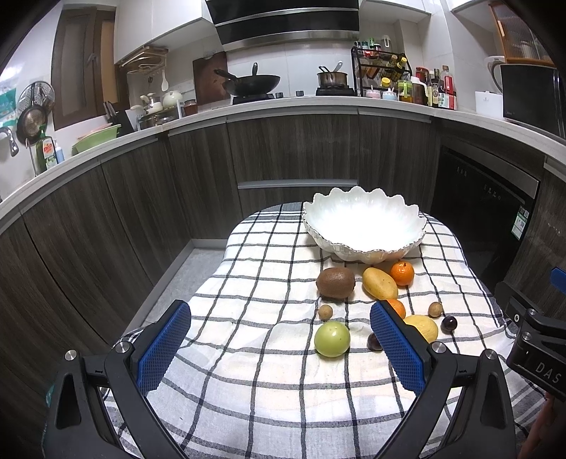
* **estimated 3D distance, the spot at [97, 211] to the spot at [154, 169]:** 41.2cm
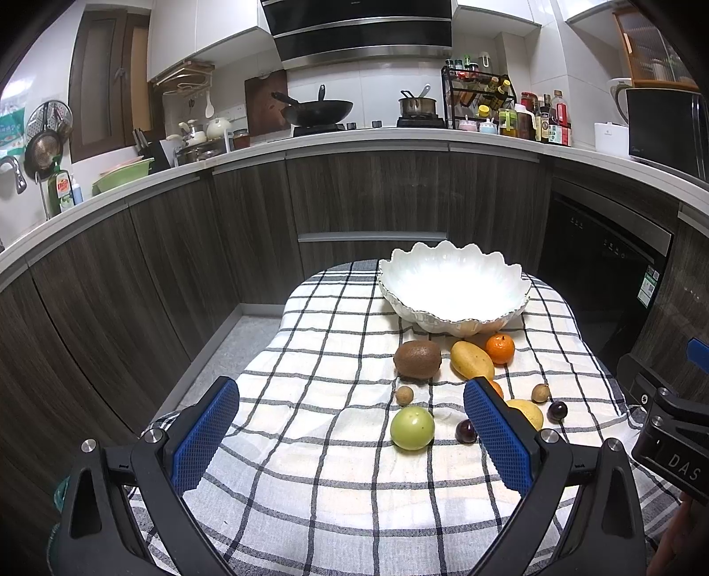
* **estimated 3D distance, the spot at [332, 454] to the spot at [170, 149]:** 175.4cm
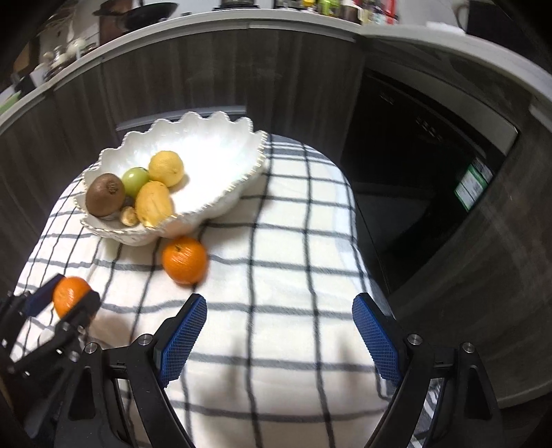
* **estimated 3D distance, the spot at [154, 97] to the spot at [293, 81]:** 53.2cm
